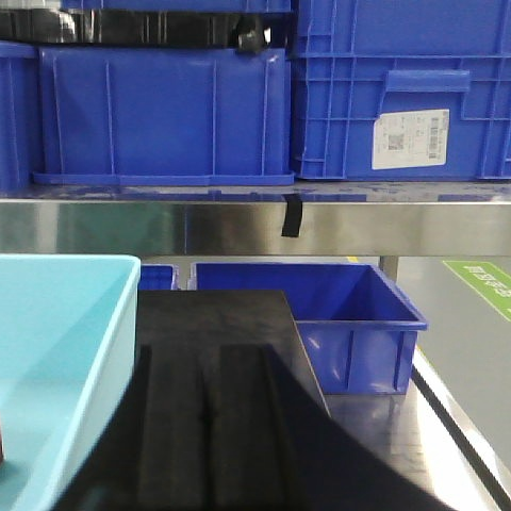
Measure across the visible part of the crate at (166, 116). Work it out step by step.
True span ≈ 31.8 cm
Endpoints: (42, 115), (287, 118)
Span in the image = √((287 − 42)² + (118 − 115)²) = 245 px
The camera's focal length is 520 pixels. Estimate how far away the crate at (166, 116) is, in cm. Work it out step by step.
Distance = focal length × true span ÷ span in the image = 520 × 31.8 ÷ 245 = 67.5 cm
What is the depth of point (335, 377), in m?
1.170
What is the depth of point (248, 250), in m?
0.545
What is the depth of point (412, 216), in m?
0.541
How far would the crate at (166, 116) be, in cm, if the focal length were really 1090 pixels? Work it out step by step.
Distance = focal length × true span ÷ span in the image = 1090 × 31.8 ÷ 245 = 141.5 cm
